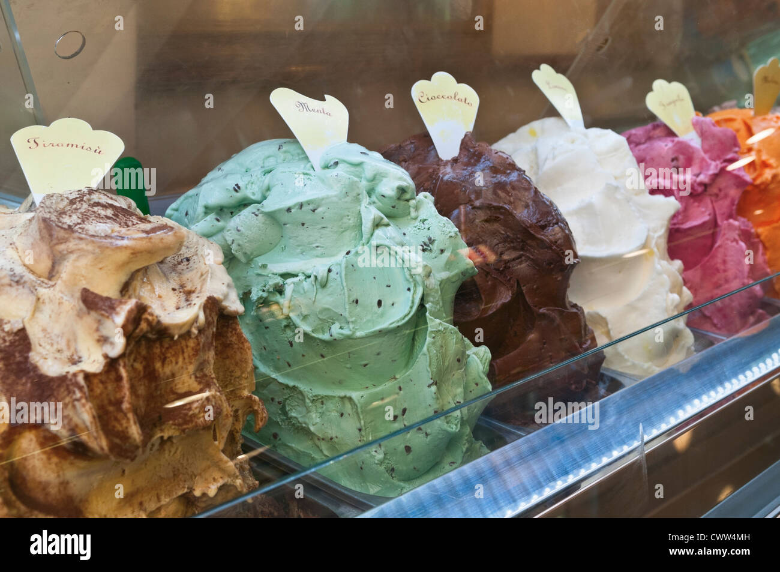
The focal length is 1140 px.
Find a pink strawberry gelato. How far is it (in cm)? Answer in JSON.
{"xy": [706, 219], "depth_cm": 124.8}
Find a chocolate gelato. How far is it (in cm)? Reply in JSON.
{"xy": [509, 264], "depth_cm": 98.6}
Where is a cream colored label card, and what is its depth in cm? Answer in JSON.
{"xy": [65, 155], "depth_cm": 83.6}
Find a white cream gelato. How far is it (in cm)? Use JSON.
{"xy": [610, 241], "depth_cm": 112.1}
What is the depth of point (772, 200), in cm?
133.9
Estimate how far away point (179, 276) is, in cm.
77.5
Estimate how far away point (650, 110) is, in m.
1.356
